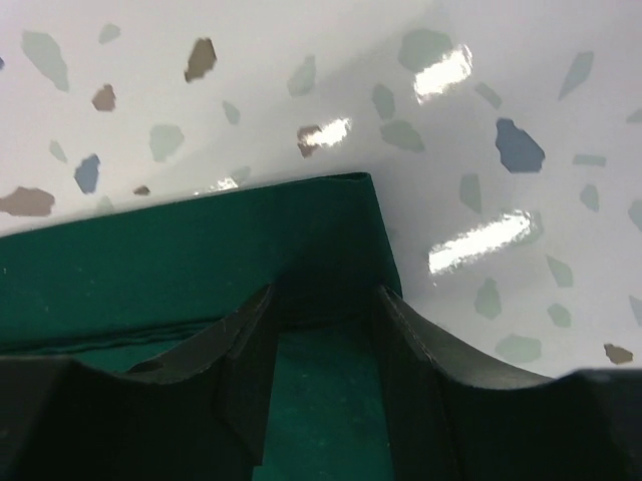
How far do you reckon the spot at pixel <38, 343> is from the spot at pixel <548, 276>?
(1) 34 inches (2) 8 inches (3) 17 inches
(2)

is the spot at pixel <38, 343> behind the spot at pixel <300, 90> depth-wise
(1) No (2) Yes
(2)

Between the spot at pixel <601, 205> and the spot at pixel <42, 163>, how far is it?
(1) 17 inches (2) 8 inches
(2)

